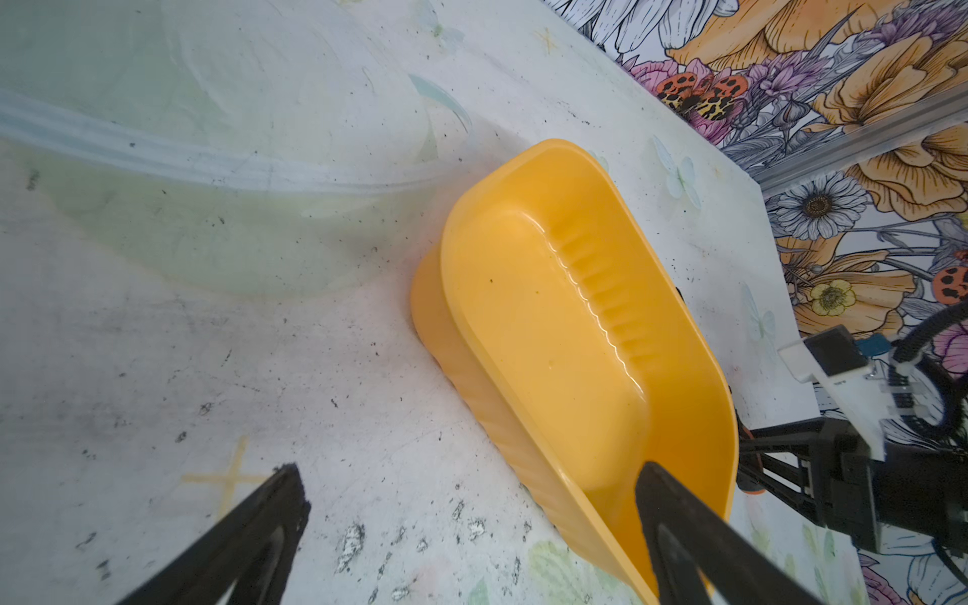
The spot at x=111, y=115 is 0 centimetres above the table.
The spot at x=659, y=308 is 5 centimetres above the table.
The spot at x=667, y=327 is 5 centimetres above the table.
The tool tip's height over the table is 10 centimetres.
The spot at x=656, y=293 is 5 centimetres above the table.
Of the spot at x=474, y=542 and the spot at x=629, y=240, the spot at x=629, y=240 is higher.
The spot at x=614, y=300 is 2 centimetres above the table.
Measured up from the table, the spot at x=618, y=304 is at 2 centimetres.
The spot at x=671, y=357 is 4 centimetres above the table.
